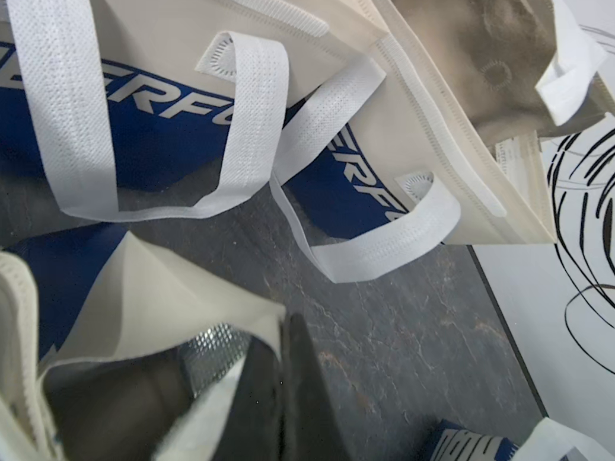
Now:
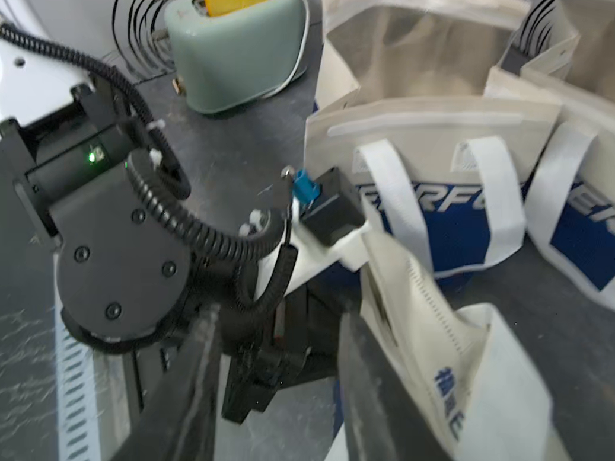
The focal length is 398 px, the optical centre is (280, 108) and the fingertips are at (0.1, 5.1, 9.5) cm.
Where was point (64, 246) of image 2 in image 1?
out of view
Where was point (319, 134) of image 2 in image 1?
out of view
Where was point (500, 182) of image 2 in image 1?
[260, 118]
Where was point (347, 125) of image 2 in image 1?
out of view
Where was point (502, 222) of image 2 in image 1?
[241, 173]
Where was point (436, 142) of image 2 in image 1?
[182, 16]
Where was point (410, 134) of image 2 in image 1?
out of view
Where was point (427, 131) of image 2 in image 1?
out of view
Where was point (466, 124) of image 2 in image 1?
[242, 6]
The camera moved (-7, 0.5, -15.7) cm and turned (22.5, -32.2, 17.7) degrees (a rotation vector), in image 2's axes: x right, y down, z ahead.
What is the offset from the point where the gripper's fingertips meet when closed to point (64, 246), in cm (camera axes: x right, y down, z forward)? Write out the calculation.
Same point in image 1: out of view, so can't triangulate
Estimated depth: about 17.6 cm
Right of the camera: about -9.5 cm
Down from the camera: about 5.7 cm
From the fingertips = (right, down, depth) - fingertips = (-9.5, 5.7, 17.6) - (0.1, 5.1, 9.5) = (-9.6, 0.6, 8.1) cm
Between the fingers? no
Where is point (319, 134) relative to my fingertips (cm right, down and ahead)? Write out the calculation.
Same point in image 1: out of view, so can't triangulate
Estimated depth: about 31.0 cm
Right of the camera = (x - centre x) * depth / focal length = (319 - 280) * 31.0 / 398 = 3.0 cm
Down from the camera = (y - centre y) * depth / focal length = (134 - 108) * 31.0 / 398 = 2.0 cm
From the fingertips = (right, down, depth) - fingertips = (3.0, 2.0, 31.0) - (0.1, 5.1, 9.5) = (2.9, -3.1, 21.5) cm
Between the fingers? no
